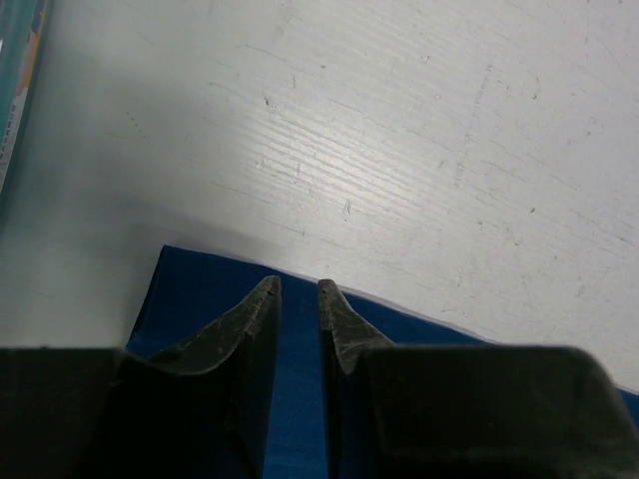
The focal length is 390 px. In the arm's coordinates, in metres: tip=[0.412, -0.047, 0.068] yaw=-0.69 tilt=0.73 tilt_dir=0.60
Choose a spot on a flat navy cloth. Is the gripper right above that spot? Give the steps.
Flat navy cloth: at (200, 299)
Going straight down, the gripper lands at: (276, 256)
Gap right in the picture ≈ -0.040 m
Gap up in the picture ≈ -0.020 m
Picture right, in the arm's axes = (cos(yaw), sin(yaw)) = (cos(-0.69), sin(-0.69)) = (0.771, -0.637)
Picture up, in the arm's axes = (-sin(yaw), cos(yaw)) = (0.637, 0.771)
Move = gap right × picture right + gap up × picture up = -0.040 × (0.771, -0.637) + (-0.020) × (0.637, 0.771) = (-0.044, 0.010) m
Target = tip + move = (0.412, -0.047) + (-0.044, 0.010) = (0.368, -0.037) m
Distance to move = √((-0.044)² + 0.010²) = 0.045 m
Lined up (within 0.02 m)? 0.045 ≥ 0.02, so no
